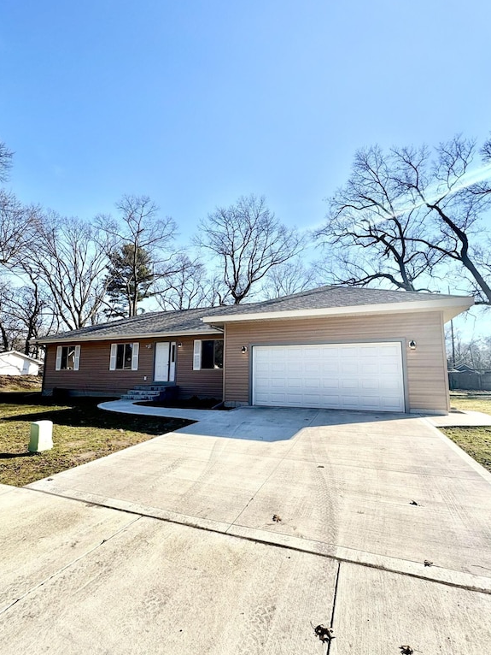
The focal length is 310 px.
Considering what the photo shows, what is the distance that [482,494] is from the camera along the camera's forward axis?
3347 mm

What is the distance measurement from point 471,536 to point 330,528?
1155 millimetres

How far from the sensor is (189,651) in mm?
1477

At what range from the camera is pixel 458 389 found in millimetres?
20058

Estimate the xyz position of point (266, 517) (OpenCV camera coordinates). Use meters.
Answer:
(0.20, 1.79, 2.84)

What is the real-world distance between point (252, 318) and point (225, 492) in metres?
6.71

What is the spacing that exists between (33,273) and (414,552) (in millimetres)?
29976

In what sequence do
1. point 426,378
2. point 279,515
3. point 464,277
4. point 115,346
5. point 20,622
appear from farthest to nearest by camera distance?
point 464,277, point 115,346, point 426,378, point 279,515, point 20,622

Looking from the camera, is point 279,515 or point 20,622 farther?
point 279,515

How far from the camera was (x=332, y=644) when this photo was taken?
1.51 metres

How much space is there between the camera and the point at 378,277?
2419 centimetres

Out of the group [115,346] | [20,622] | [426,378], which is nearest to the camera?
[20,622]

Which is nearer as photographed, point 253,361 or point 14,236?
point 253,361

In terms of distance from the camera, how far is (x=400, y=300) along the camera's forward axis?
8.75 m

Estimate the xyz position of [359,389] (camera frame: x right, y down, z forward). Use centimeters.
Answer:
(327, 180, 889)

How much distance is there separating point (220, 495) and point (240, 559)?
3.77 ft

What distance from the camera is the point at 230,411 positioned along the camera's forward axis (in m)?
8.87

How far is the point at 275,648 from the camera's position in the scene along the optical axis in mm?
1497

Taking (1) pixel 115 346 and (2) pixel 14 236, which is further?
(2) pixel 14 236

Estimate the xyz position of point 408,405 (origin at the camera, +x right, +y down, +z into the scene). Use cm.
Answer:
(442, 214, 837)

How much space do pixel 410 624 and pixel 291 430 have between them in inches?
192

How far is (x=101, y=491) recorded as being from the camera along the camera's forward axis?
344 cm

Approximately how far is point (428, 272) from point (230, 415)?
21433 mm
